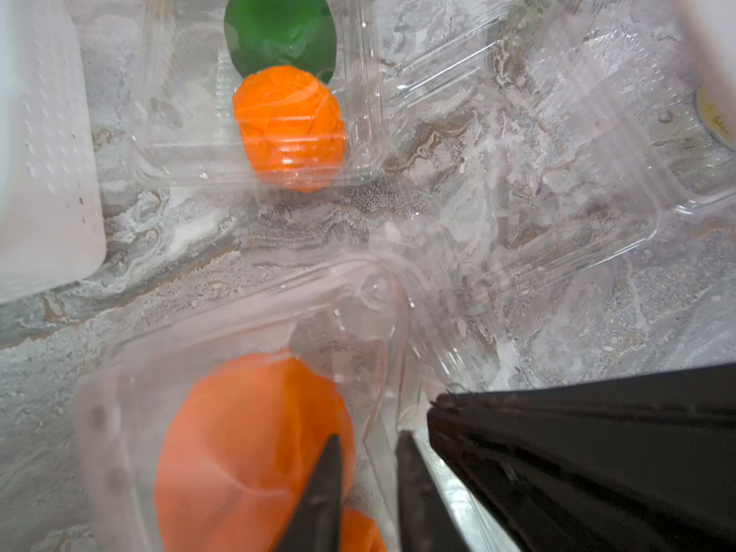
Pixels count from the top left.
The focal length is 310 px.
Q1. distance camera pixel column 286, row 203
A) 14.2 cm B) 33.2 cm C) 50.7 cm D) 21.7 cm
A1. D)

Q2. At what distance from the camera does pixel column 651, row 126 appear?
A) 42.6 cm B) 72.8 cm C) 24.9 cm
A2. C)

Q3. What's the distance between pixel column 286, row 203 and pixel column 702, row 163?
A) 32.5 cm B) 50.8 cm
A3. A)

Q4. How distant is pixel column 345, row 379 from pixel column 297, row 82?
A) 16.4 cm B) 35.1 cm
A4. A)

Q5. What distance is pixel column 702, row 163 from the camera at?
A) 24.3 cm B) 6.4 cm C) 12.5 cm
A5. A)

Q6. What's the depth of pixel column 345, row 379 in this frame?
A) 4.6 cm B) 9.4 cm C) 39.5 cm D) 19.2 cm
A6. D)

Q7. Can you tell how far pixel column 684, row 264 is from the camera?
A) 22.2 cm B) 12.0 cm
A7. A)

